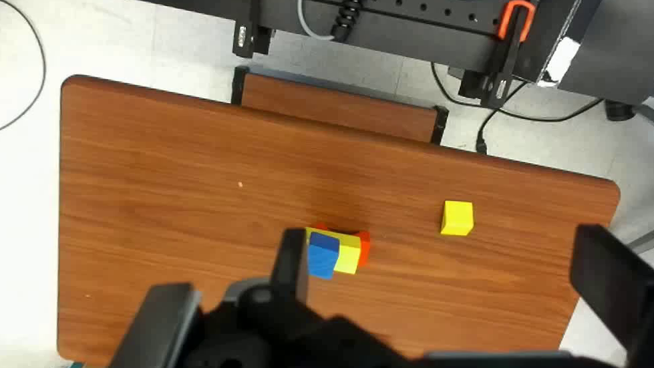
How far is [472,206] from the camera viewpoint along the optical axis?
52.1cm

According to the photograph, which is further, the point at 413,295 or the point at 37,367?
the point at 37,367

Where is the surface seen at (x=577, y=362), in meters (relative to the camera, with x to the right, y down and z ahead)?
(0.049, 0.035, 0.093)

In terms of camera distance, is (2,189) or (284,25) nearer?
(284,25)

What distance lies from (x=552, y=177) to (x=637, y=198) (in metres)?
0.979

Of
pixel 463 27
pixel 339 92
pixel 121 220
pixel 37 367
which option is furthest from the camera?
pixel 37 367

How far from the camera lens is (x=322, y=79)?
125.5 centimetres

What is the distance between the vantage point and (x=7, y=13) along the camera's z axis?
1259 mm

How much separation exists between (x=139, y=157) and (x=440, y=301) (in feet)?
1.215

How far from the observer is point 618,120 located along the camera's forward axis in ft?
3.871

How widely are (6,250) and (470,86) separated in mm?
1445

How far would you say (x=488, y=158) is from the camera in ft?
1.672

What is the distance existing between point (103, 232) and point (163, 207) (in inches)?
2.99

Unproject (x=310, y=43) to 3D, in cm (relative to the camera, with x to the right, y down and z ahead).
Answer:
(-4.0, -34.9, 123.0)

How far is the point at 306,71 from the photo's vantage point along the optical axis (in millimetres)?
1252

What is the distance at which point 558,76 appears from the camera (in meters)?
0.479

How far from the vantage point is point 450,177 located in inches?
20.16

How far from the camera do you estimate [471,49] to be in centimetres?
49.9

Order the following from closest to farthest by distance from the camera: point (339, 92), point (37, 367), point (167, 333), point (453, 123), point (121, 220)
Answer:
point (167, 333), point (121, 220), point (339, 92), point (453, 123), point (37, 367)

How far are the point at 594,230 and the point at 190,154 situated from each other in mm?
442

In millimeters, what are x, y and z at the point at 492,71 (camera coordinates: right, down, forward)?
(171, -117, 499)

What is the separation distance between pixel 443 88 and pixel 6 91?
111.6cm

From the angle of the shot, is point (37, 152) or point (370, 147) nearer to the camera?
point (370, 147)
